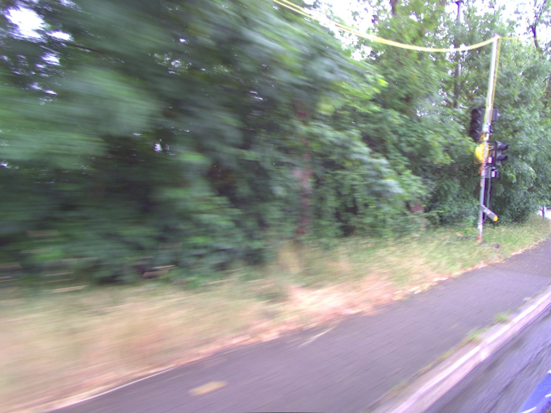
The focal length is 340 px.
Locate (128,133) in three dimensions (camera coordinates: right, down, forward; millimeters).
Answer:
(-1110, -535, 2608)

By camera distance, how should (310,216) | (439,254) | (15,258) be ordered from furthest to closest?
1. (439,254)
2. (310,216)
3. (15,258)

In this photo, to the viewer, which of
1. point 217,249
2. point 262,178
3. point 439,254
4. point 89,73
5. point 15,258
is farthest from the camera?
point 439,254

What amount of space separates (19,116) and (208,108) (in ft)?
5.42

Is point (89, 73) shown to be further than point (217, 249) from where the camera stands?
No

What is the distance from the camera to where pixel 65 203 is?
4183mm

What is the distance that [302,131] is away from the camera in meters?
5.86

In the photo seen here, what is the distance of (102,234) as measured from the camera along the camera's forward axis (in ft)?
13.6

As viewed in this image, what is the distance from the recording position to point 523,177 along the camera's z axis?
14116mm

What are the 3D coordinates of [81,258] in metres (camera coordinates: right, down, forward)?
(-2.23, 0.57, 3.99)

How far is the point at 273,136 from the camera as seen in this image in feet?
17.8

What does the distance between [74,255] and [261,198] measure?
319 centimetres

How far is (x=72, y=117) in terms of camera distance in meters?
2.65

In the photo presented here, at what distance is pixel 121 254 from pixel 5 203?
125 centimetres

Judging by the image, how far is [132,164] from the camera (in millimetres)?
5172

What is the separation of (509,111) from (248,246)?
10124 millimetres

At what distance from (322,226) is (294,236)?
1.59 metres

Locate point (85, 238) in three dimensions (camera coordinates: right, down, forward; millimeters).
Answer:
(-2136, 345, 3925)

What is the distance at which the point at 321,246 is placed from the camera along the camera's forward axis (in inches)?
259

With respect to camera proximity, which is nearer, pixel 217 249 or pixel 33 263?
pixel 33 263

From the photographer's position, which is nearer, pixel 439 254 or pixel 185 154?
pixel 185 154

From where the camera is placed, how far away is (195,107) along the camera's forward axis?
11.8 feet

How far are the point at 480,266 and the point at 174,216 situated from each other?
21.7ft
